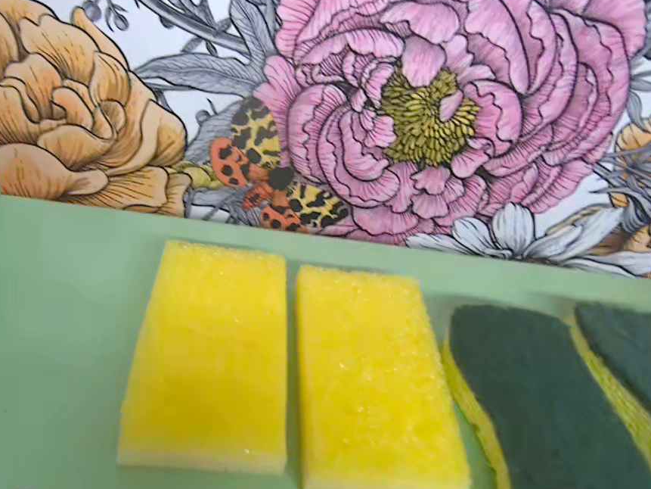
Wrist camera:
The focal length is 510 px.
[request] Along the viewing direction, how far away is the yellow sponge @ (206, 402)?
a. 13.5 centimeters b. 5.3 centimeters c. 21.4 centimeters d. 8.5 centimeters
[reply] c.
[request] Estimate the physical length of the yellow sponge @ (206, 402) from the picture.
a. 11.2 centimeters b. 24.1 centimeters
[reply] a.
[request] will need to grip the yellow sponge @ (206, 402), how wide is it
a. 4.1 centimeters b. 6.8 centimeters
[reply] b.
